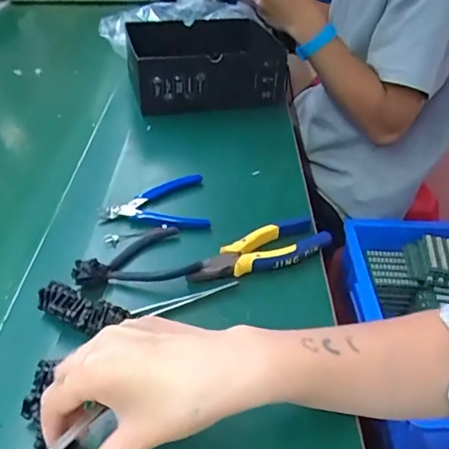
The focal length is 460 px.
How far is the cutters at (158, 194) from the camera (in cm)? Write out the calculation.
Edges: (100, 211), (210, 225)
True size across the view ~ 13.1 cm
Size in the image = sqrt((210 - 100)**2 + (225 - 211)**2) = 111 px
Depth = focal length * true size / size in the image = 460 * 13.1 / 111 = 54.3 cm
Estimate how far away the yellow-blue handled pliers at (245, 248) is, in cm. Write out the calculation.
Edges: (185, 278), (332, 239)
True size across the view ~ 15.6 cm
Size in the image = sqrt((332 - 185)**2 + (278 - 239)**2) = 152 px
Depth = focal length * true size / size in the image = 460 * 15.6 / 152 = 47.2 cm
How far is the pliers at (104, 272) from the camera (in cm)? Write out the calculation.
Edges: (72, 276), (202, 263)
True size across the view ~ 13.2 cm
Size in the image = sqrt((202 - 72)**2 + (276 - 263)**2) = 131 px
Depth = focal length * true size / size in the image = 460 * 13.2 / 131 = 46.4 cm
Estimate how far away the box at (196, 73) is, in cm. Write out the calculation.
Edges: (128, 70), (287, 64)
True size across the view ~ 27.2 cm
Size in the image = sqrt((287 - 128)**2 + (70 - 64)**2) = 159 px
Depth = focal length * true size / size in the image = 460 * 27.2 / 159 = 78.7 cm
